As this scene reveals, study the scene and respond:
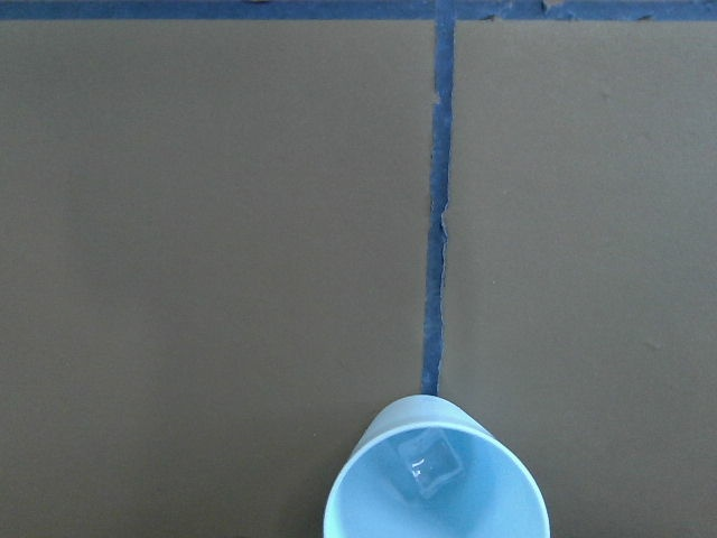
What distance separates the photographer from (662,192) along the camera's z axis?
253 millimetres

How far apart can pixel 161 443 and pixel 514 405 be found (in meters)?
0.182

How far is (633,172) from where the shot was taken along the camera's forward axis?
254mm

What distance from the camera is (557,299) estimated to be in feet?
0.841

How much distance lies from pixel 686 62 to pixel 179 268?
27.3 cm

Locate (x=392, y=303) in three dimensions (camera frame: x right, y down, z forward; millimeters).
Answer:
(17, 18, 261)

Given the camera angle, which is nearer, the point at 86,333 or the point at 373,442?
the point at 373,442

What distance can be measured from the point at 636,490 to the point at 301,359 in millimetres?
178

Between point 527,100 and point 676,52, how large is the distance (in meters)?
0.075

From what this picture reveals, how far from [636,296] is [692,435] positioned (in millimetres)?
73

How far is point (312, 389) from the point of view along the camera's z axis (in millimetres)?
264

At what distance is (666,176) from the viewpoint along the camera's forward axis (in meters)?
0.253

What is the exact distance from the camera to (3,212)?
273 millimetres

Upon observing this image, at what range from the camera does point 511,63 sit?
0.257 metres

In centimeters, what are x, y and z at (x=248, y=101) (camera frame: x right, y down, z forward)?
(-5.7, -8.5, 26.5)

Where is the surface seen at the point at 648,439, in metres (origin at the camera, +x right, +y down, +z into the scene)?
(0.142, 0.085, 0.254)

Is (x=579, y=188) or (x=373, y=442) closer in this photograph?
(x=373, y=442)

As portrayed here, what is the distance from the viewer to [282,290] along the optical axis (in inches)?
10.43

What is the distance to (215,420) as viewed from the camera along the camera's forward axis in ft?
0.876

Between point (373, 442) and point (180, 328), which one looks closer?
point (373, 442)

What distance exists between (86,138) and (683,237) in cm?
30.6
